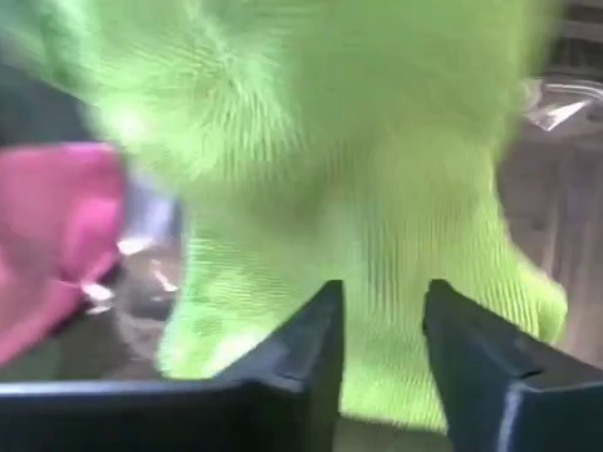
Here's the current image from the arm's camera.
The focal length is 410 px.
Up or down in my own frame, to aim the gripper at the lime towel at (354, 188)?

up

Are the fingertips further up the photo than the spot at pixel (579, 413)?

yes

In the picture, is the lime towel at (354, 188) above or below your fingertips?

above

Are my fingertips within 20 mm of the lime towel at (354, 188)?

no

